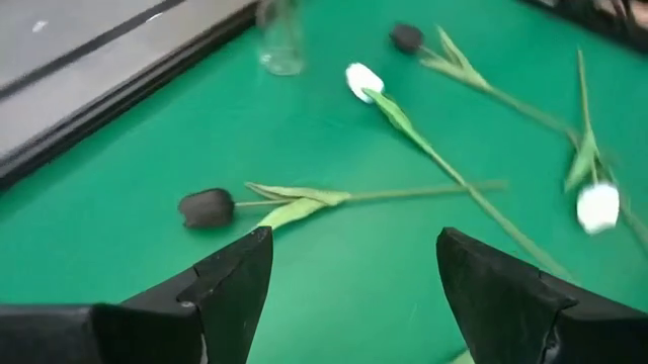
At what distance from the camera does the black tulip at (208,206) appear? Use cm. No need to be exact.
29 cm
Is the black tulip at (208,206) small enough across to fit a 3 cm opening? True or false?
False
